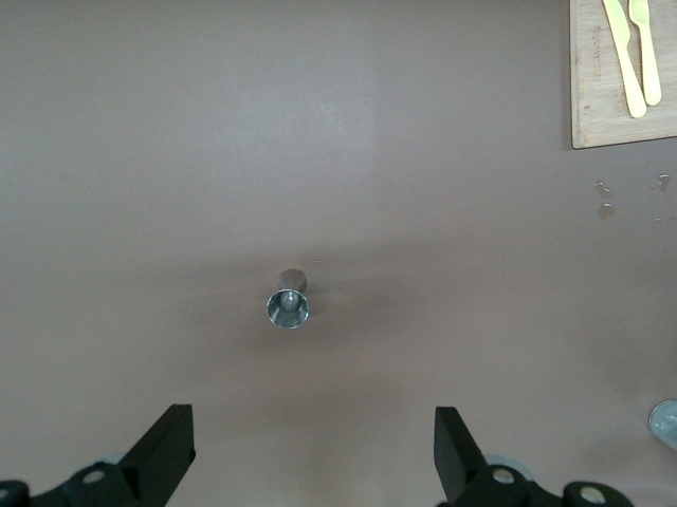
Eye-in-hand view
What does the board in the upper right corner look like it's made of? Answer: Wood
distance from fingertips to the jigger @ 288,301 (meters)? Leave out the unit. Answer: 0.385
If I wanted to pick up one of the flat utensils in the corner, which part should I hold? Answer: The rounded handle end
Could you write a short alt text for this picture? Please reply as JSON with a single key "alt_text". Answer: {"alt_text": "A small shiny metal cup stands on a plain grey-beige surface between two black gripper fingers, with two pale knives on a board in the top right corner."}
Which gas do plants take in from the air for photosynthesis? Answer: Carbon dioxide
